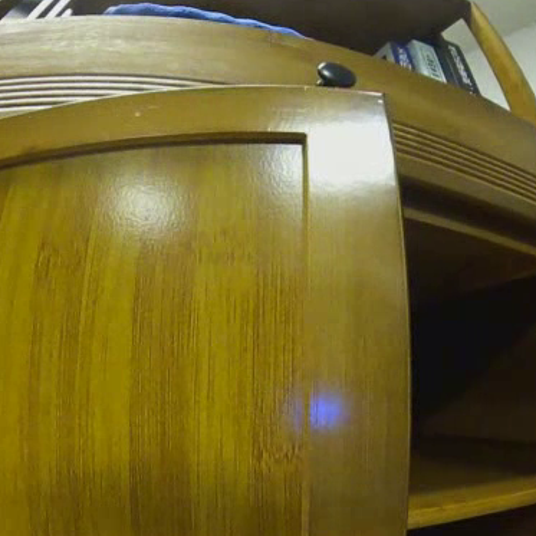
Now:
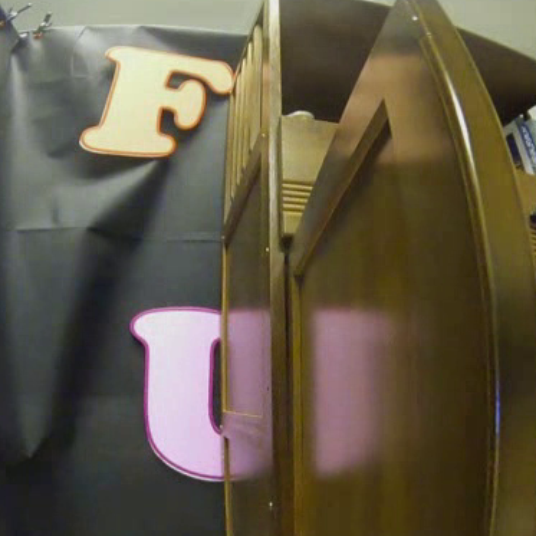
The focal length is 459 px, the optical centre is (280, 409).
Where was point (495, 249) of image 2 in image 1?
moved
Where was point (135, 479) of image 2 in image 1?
out of view
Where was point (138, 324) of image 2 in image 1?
out of view
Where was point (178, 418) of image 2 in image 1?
out of view
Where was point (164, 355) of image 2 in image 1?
out of view
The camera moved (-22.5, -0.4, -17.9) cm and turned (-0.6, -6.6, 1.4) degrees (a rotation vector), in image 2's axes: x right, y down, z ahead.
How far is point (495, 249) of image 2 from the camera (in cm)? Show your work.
Same point in image 1: it moved, so can't triangulate
Depth by eye ≈ 8.7 cm
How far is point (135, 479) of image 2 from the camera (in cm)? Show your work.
Same point in image 1: out of view, so can't triangulate
Depth by eye ≈ 65.8 cm
